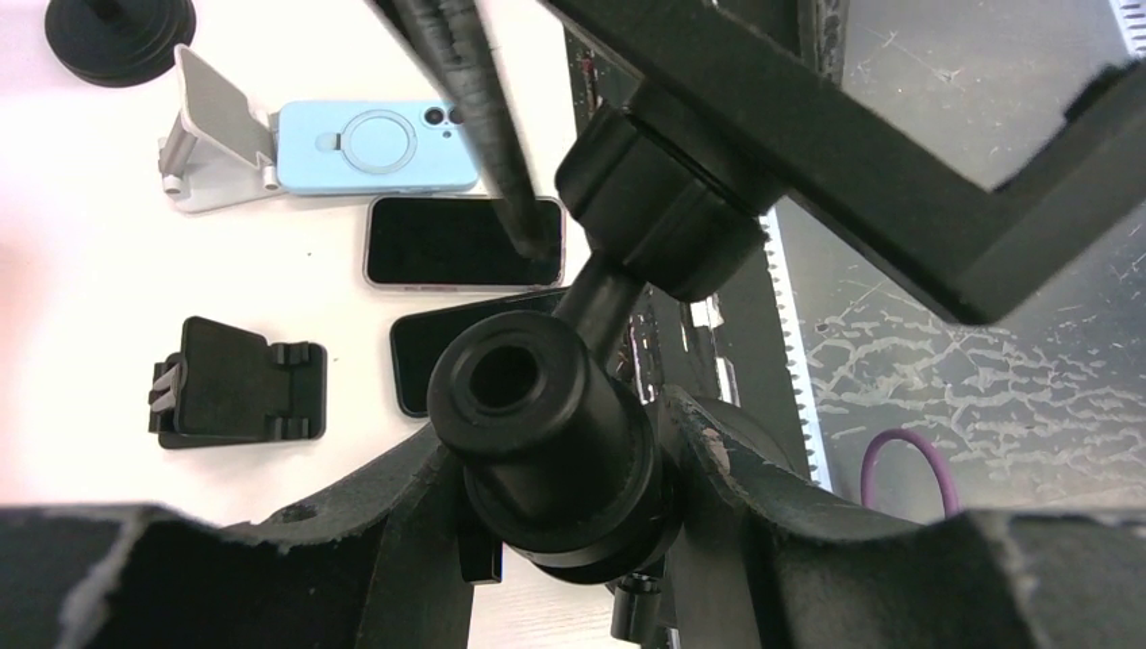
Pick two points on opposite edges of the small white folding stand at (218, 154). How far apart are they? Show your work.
Actual size ≈ 10.2 cm
Edge pixels: (209, 66), (224, 206)
Apparent size = √((224 − 209)² + (206 − 66)²) = 141 px
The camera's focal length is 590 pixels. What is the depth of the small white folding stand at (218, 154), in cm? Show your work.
Distance = focal length × actual size ÷ apparent size = 590 × 10.2 ÷ 141 = 42.7 cm
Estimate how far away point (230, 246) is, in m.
0.45
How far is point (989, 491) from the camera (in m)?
0.41
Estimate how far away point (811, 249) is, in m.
0.45
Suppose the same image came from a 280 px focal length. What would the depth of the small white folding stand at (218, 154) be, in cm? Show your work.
Distance = focal length × actual size ÷ apparent size = 280 × 10.2 ÷ 141 = 20.3 cm
